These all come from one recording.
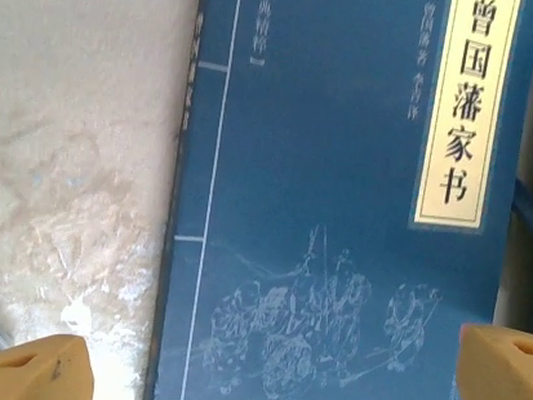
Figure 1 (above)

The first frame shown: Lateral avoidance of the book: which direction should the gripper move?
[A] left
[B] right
[A] left
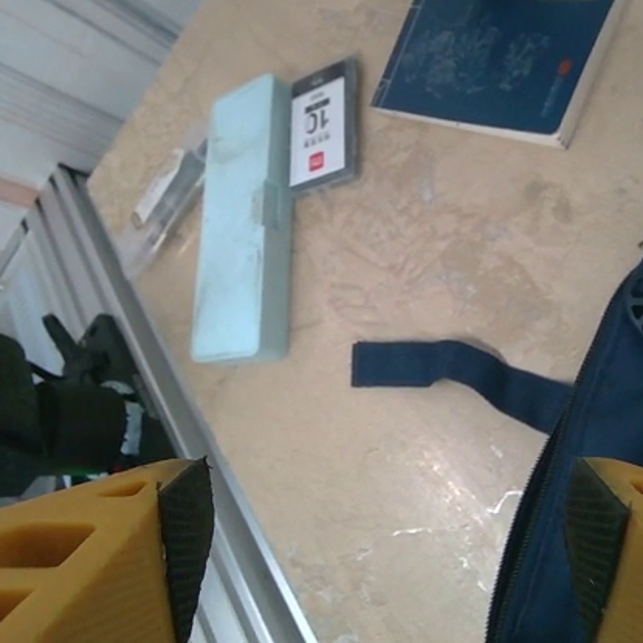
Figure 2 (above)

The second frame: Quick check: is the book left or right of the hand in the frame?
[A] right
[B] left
[A] right
